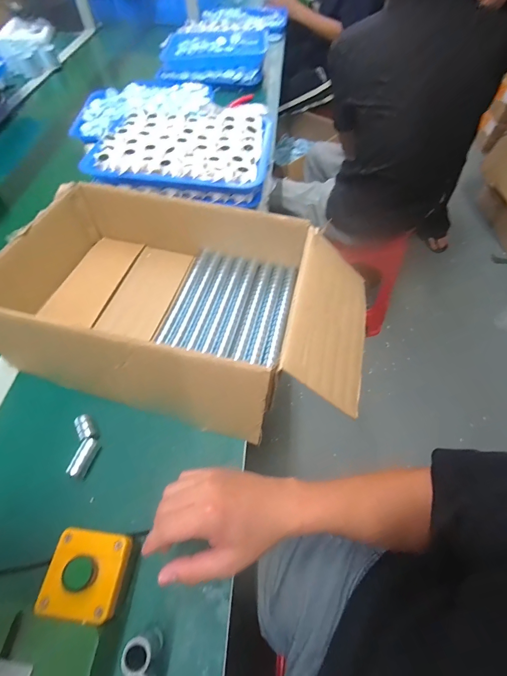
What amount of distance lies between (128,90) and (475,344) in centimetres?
182.9

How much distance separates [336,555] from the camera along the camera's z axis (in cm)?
46.5

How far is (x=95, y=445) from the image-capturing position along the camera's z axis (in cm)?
42.2

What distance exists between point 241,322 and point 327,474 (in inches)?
33.13

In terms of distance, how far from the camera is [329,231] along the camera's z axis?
1.072 m

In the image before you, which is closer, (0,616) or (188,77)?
(0,616)

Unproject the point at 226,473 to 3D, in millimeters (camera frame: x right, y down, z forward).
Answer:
(-27, 136, 328)

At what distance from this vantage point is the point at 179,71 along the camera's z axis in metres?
1.046

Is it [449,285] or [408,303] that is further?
[449,285]

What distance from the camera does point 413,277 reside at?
168.0cm

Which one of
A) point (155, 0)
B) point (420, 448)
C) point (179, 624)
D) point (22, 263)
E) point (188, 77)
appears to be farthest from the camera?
point (155, 0)

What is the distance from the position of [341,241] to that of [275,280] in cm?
63.6

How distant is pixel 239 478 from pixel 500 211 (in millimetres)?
1972

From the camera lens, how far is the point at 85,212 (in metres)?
0.578

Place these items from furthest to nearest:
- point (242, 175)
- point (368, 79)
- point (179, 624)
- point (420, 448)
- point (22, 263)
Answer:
point (420, 448), point (368, 79), point (242, 175), point (22, 263), point (179, 624)

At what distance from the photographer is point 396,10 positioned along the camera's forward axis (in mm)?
743

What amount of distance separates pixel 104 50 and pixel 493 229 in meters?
2.074

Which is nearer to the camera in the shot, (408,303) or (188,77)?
(188,77)

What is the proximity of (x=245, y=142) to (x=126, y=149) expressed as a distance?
21.8 centimetres

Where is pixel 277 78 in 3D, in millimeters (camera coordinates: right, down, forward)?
(78, -834, 1054)

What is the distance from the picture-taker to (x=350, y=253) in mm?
1114

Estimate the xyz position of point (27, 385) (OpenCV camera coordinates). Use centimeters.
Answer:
(-34.1, 7.1, 49.4)

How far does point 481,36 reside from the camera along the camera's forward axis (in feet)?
3.719
